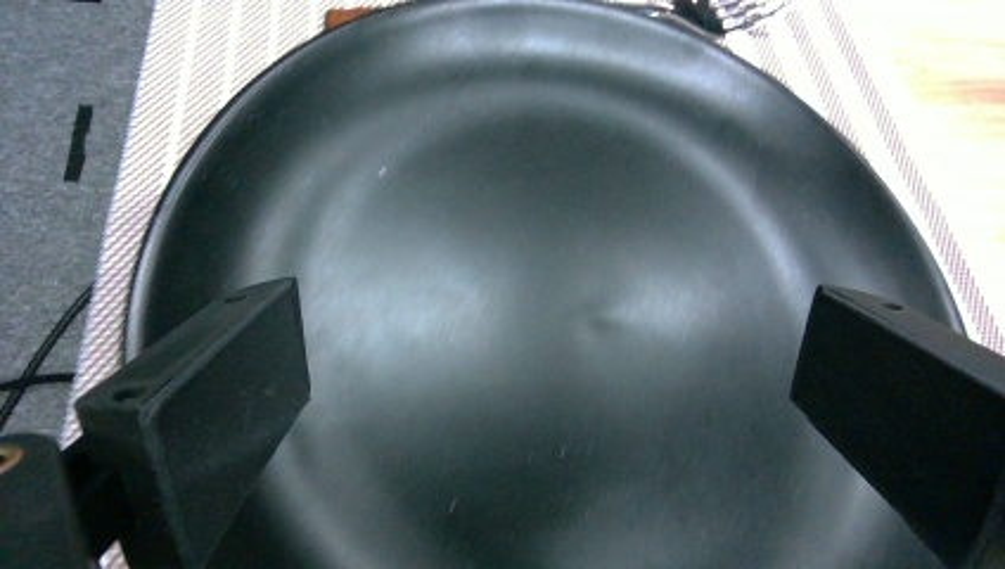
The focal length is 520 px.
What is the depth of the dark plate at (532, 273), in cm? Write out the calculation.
True size ~ 21.5 cm
Opposite edges: (136, 284), (942, 284)
Apparent size = 942 - 136 = 806 px
Depth = focal length * true size / apparent size = 520 * 21.5 / 806 = 13.9 cm
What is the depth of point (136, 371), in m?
0.06
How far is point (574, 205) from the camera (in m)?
0.16
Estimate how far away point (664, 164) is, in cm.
17.2
